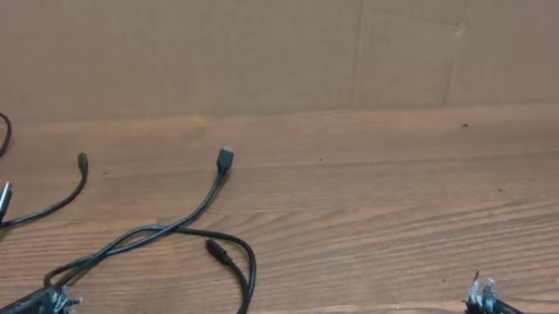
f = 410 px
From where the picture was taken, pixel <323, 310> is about 29.8cm away.
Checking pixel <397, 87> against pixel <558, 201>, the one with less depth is pixel <558, 201>.
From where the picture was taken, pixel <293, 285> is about 32.0cm away.
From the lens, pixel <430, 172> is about 46.5cm away.
